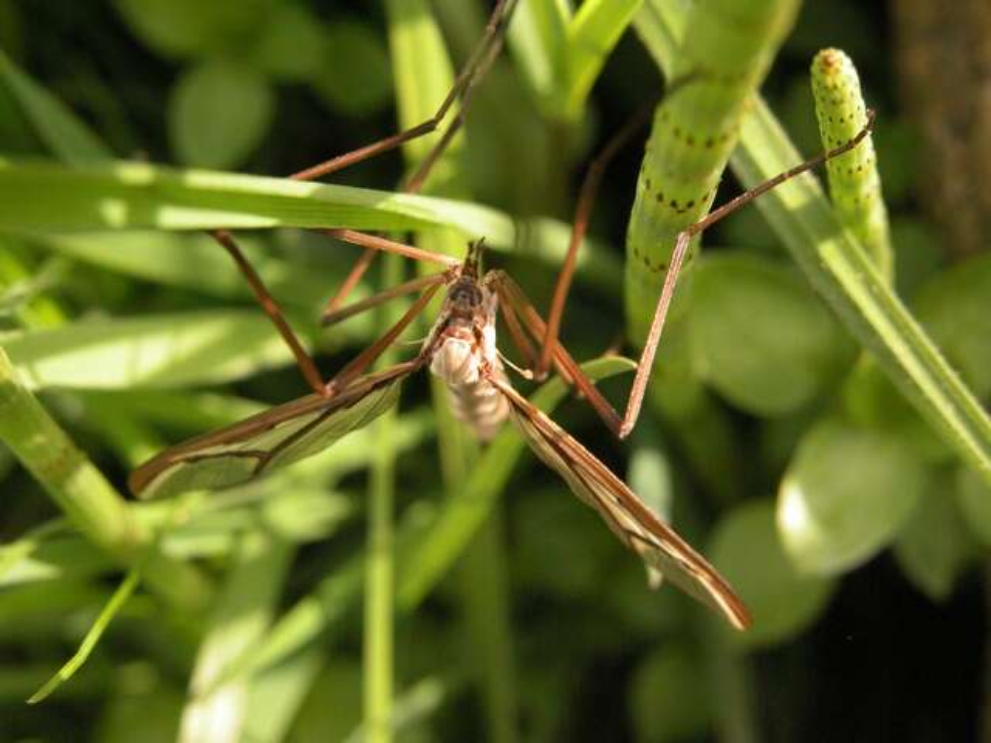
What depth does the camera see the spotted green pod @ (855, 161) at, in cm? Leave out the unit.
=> 12.7
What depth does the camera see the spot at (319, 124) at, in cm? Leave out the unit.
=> 18.3
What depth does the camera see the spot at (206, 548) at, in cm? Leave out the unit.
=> 15.5
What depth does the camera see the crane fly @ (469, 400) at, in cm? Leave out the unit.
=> 14.0
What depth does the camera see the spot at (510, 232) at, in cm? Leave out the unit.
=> 14.7
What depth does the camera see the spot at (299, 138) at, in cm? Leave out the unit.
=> 18.3
